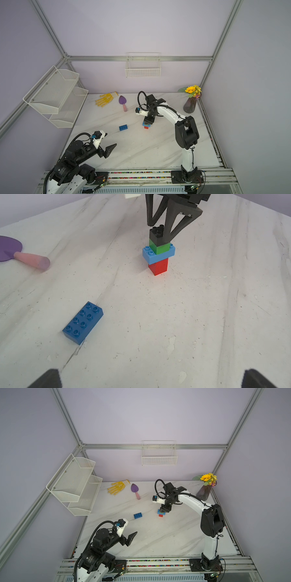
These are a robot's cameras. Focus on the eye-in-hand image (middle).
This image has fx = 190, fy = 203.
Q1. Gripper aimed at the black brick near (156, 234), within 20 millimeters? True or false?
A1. True

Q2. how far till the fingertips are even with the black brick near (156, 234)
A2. 28.9 centimeters forward.

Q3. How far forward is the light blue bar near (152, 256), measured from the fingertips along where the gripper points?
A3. About 28.9 centimeters along the axis.

